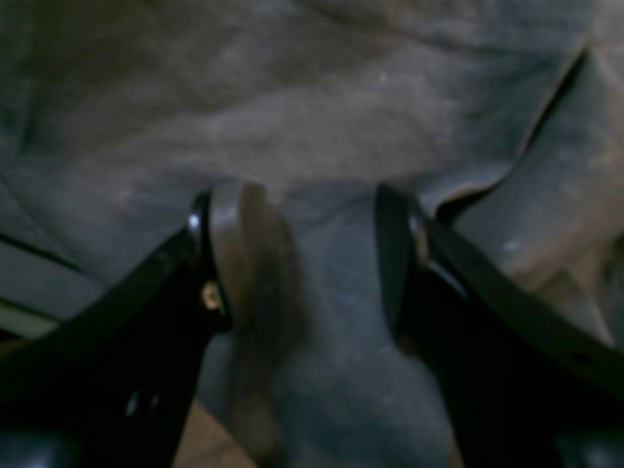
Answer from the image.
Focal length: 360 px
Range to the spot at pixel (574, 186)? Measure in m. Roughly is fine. 0.08 m
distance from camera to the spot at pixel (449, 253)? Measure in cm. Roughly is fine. 8 cm
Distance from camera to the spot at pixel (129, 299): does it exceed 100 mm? no
